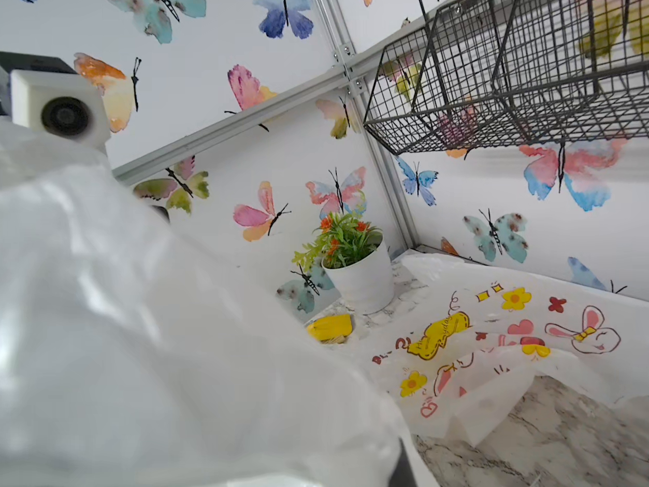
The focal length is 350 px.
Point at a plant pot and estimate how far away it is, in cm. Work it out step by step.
Location: (365, 283)
Edge pixels: (341, 293), (391, 270)
Size in pixels = √((391 - 341)² + (293 - 270)²) = 55 px
Actual size ≈ 10.3 cm
Distance = focal length · actual size / size in pixels = 350 · 10.3 / 55 = 65.5 cm
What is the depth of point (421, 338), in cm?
46.7
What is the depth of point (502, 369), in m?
0.357
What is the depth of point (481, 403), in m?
0.359
